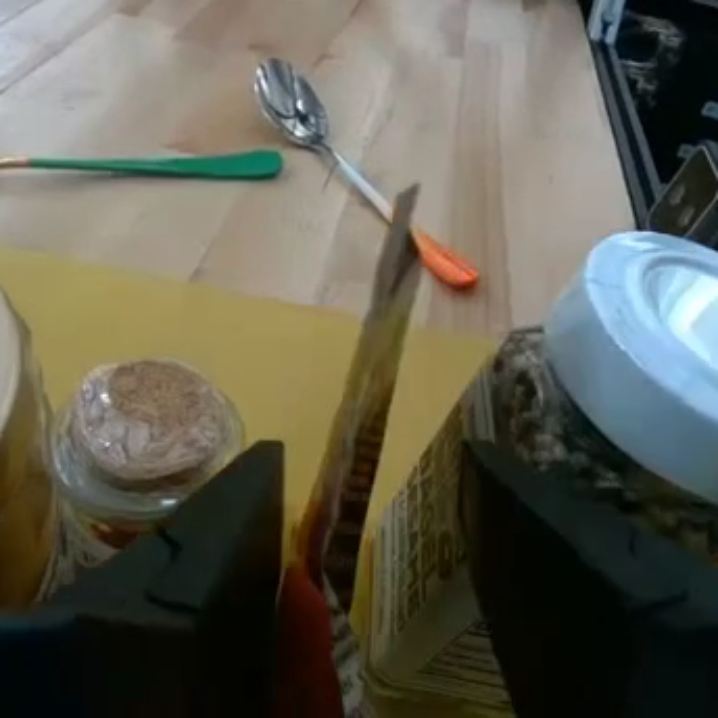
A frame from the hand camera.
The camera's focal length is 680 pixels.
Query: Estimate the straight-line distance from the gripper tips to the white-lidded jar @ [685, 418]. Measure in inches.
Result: 1.8
